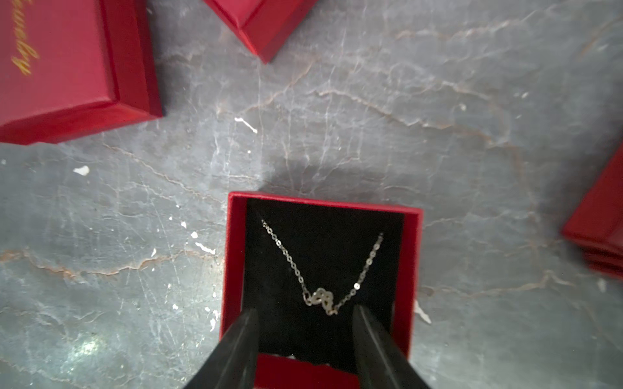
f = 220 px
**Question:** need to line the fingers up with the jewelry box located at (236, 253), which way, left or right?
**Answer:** left

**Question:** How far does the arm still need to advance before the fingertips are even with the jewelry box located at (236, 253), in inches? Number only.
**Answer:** 1.1

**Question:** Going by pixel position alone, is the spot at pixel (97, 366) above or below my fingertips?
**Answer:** below

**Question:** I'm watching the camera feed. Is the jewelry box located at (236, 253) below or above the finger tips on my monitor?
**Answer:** above

